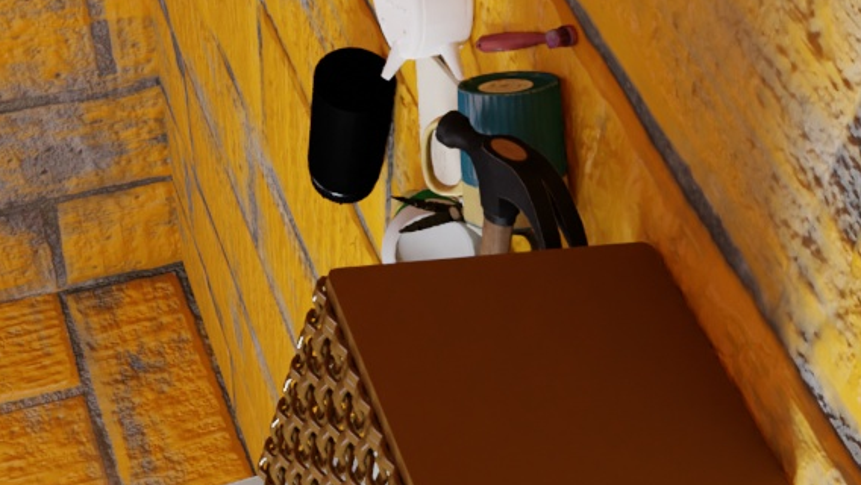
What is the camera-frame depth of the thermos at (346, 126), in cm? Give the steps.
Edges: (358, 47), (342, 204)
Actual span across the view ≈ 17.4 cm
Apparent span = √((358 - 342)² + (204 - 47)²) = 158 px
Focal length ≈ 1390 px
Distance = focal length × actual span / apparent span = 1390 × 17.4 / 158 = 153.1 cm
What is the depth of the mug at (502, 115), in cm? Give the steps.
Edges: (478, 75), (478, 185)
Actual span across the view ≈ 8.4 cm
Apparent span = 185 - 75 = 110 px
Distance = focal length × actual span / apparent span = 1390 × 8.4 / 110 = 106.1 cm
